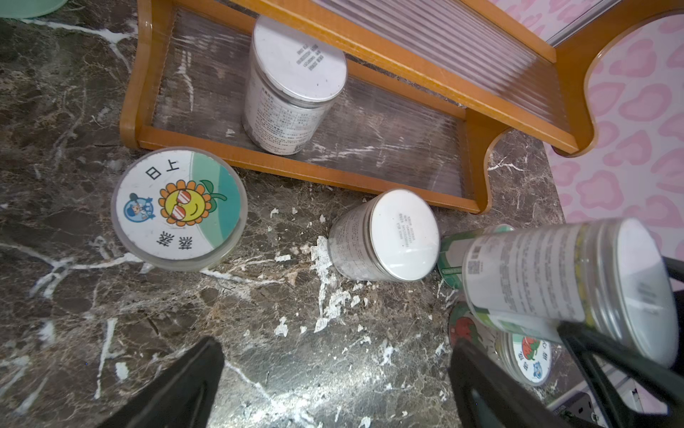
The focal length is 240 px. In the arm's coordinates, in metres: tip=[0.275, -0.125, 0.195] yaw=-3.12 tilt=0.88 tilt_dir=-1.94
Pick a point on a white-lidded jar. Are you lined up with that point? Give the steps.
White-lidded jar: at (298, 67)
Going straight down, the gripper lands at: (262, 317)
Error right in the image ≈ -0.009 m, after correcting for the viewing angle (in raw pixels, the point is right of the landing spot)
Error up in the image ≈ 0.186 m
Image right, in the arm's axes = (cos(yaw), sin(yaw)) = (cos(-3.12), sin(-3.12)) = (-1.000, -0.022)
Image up, in the arm's axes = (-sin(yaw), cos(yaw)) = (0.022, -1.000)
Move = error right × image right + error up × image up = -0.009 × (-1.000, -0.022) + 0.186 × (0.022, -1.000) = (0.013, -0.186) m
Target = tip + move = (0.275, -0.125) + (0.013, -0.186) = (0.288, -0.311) m
Length of the move = √(0.013² + (-0.186)²) = 0.186 m
Lined up (within 0.02 m)? 0.186 ≥ 0.02, so no
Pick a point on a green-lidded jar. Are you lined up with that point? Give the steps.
Green-lidded jar: at (457, 243)
Going straight down, the gripper lands at: (262, 317)
Error right in the image ≈ 0.260 m
Error up in the image ≈ 0.088 m
Image right, in the arm's axes = (cos(yaw), sin(yaw)) = (cos(-3.12), sin(-3.12)) = (-1.000, -0.022)
Image up, in the arm's axes = (-sin(yaw), cos(yaw)) = (0.022, -1.000)
Move = error right × image right + error up × image up = 0.260 × (-1.000, -0.022) + 0.088 × (0.022, -1.000) = (-0.258, -0.094) m
Target = tip + move = (0.275, -0.125) + (-0.258, -0.094) = (0.017, -0.219) m
Length of the move = √((-0.258)² + (-0.094)²) = 0.275 m
Lined up (within 0.02 m)? 0.275 ≥ 0.02, so no
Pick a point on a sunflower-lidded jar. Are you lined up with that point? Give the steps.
Sunflower-lidded jar: at (179, 199)
Going straight down, the gripper lands at: (262, 317)
Error right in the image ≈ -0.078 m
Error up in the image ≈ 0.079 m
Image right, in the arm's axes = (cos(yaw), sin(yaw)) = (cos(-3.12), sin(-3.12)) = (-1.000, -0.022)
Image up, in the arm's axes = (-sin(yaw), cos(yaw)) = (0.022, -1.000)
Move = error right × image right + error up × image up = -0.078 × (-1.000, -0.022) + 0.079 × (0.022, -1.000) = (0.080, -0.077) m
Target = tip + move = (0.275, -0.125) + (0.080, -0.077) = (0.355, -0.202) m
Length of the move = √(0.080² + (-0.077)²) = 0.111 m
Lined up (within 0.02 m)? 0.111 ≥ 0.02, so no
